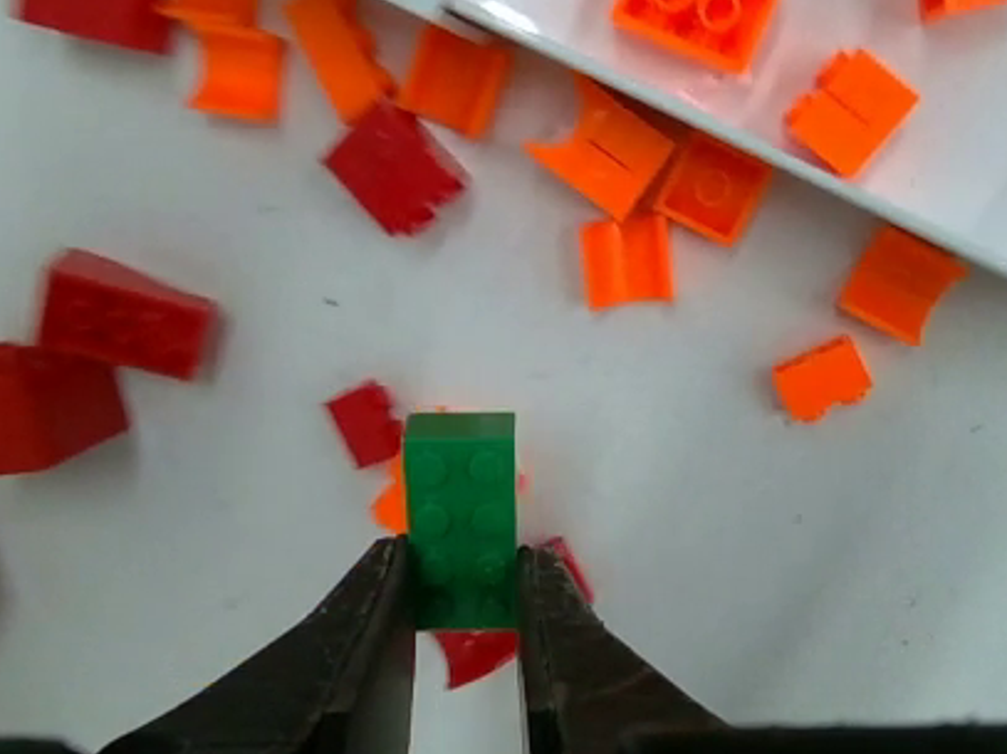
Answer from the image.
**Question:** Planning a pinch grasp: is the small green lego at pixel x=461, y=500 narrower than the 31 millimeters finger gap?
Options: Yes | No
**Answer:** Yes

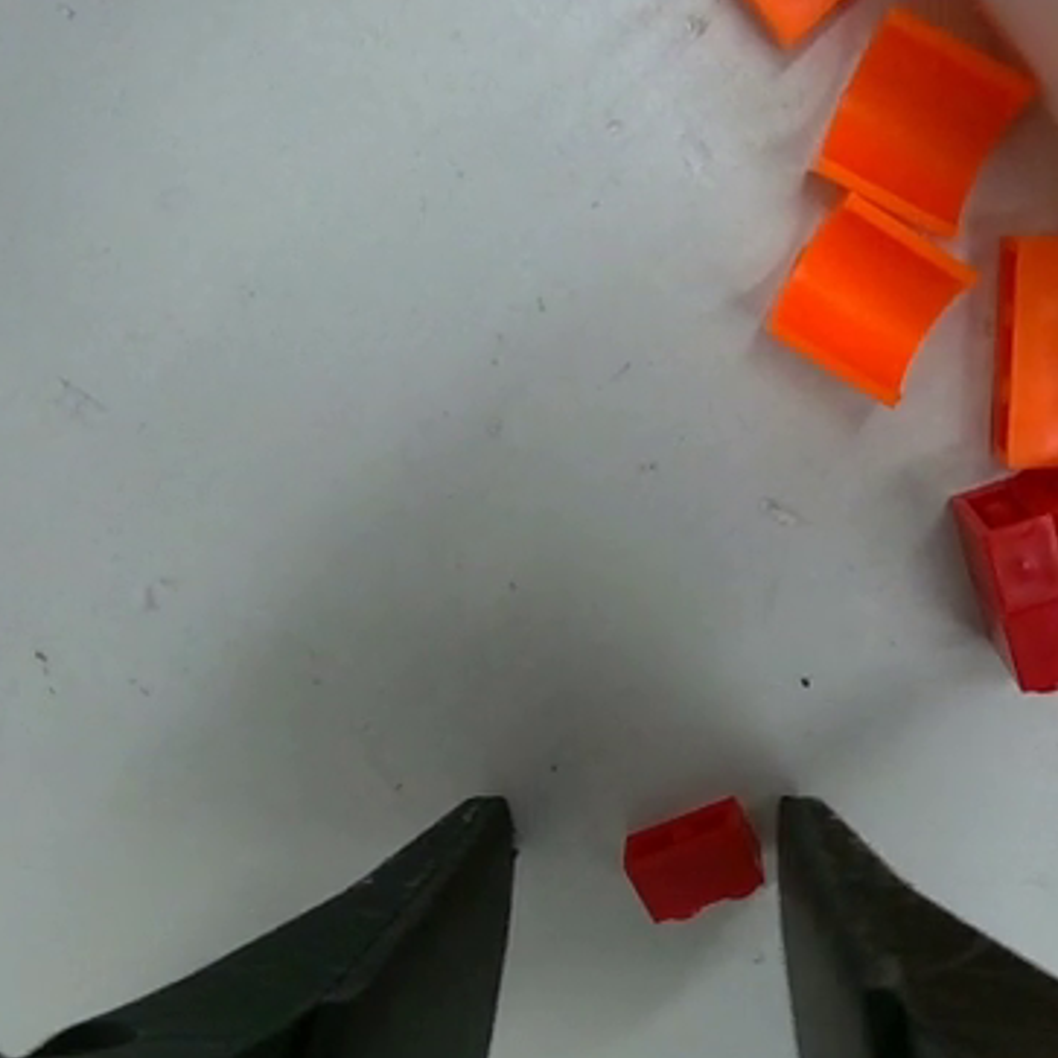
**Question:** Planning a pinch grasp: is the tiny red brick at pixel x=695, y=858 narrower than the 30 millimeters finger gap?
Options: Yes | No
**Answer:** Yes

